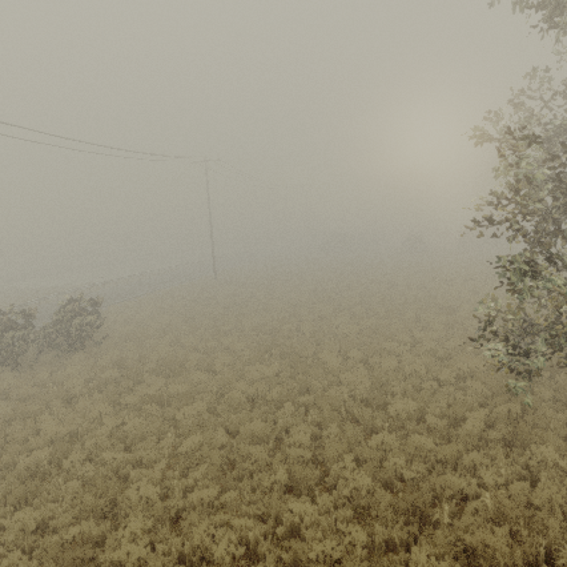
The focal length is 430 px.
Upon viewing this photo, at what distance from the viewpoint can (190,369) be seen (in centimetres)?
1682

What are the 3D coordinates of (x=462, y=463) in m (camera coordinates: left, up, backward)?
(-3.83, -3.79, -9.15)

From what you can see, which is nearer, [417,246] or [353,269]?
[353,269]

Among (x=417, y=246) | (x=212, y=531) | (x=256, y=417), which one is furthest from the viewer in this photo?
(x=417, y=246)

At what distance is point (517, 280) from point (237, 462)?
23.3 ft

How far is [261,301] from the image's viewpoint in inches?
1148

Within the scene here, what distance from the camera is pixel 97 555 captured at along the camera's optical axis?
303 inches

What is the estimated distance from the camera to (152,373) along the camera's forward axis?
54.9 ft

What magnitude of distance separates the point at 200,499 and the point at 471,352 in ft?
35.5

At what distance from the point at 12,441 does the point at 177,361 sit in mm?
5944

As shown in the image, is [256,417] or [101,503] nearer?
[101,503]

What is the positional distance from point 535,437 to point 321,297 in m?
20.3

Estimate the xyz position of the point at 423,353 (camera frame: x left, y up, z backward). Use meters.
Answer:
(-5.12, -2.48, -15.33)

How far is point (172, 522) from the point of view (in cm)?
881

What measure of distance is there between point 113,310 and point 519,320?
27.2 meters

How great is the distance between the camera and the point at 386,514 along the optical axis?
7.63 metres

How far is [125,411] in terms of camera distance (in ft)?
44.0

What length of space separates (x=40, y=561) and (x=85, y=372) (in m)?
10.1

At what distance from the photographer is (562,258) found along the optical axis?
8.23 meters

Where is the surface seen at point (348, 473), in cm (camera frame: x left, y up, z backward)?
(-130, -366, -858)

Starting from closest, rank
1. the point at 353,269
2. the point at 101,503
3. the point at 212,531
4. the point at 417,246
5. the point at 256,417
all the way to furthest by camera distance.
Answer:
the point at 212,531 < the point at 101,503 < the point at 256,417 < the point at 353,269 < the point at 417,246

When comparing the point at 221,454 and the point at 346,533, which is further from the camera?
the point at 221,454
